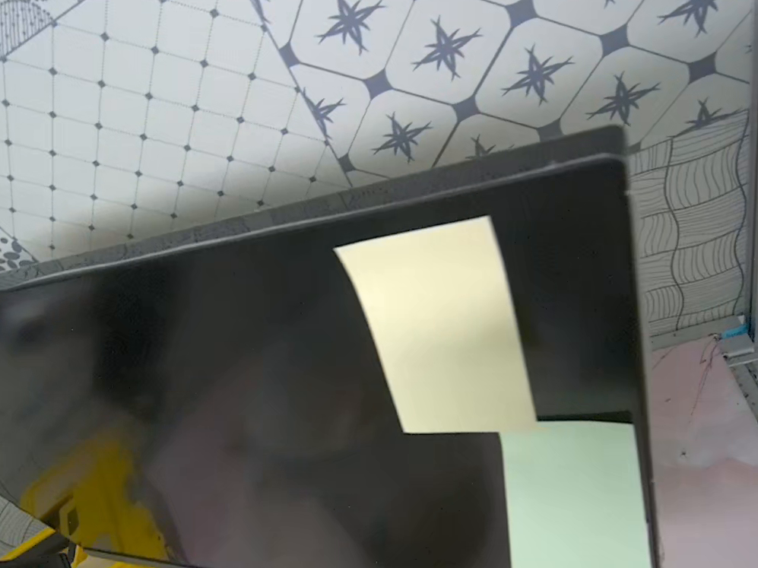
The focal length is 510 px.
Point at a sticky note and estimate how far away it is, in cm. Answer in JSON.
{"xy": [427, 277], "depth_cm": 16.3}
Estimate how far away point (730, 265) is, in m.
0.61
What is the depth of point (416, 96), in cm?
48.9
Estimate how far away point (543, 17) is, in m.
0.44
